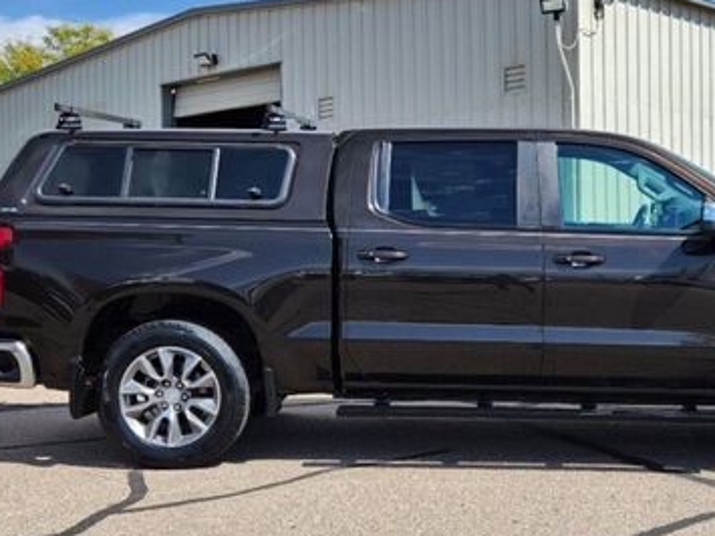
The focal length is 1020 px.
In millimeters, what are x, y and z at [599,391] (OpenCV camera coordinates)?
(1313, 675, 5480)

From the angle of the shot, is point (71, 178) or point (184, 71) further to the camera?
point (184, 71)

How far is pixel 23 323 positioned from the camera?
5.96 metres

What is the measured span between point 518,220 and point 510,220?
0.04 meters

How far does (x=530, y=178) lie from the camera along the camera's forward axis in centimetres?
559

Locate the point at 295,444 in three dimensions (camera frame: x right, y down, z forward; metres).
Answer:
(-0.38, 1.08, 6.39)

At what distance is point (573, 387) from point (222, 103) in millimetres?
16700

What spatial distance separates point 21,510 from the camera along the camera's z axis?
507 cm

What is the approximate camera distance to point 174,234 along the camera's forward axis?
578 centimetres

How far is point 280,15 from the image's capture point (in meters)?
19.2

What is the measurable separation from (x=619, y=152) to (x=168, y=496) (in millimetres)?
3012

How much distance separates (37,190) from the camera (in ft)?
19.8

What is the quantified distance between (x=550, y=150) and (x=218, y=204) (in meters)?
1.89

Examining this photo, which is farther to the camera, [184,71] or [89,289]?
[184,71]

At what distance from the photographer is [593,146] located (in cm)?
565

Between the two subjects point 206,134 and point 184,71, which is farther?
point 184,71

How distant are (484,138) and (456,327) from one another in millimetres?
1080

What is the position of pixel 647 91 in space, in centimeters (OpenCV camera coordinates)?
(465, -283, 1605)

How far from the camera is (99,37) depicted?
65.6m

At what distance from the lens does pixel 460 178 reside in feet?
18.7

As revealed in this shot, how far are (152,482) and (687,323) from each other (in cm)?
295
